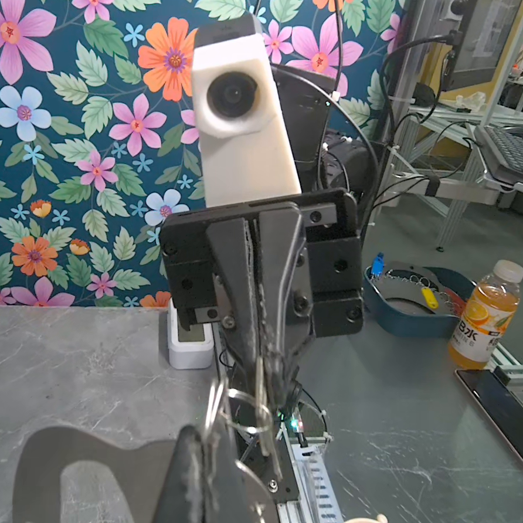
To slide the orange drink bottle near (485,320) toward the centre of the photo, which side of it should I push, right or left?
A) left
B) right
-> B
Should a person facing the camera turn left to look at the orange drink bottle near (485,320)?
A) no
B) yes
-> B
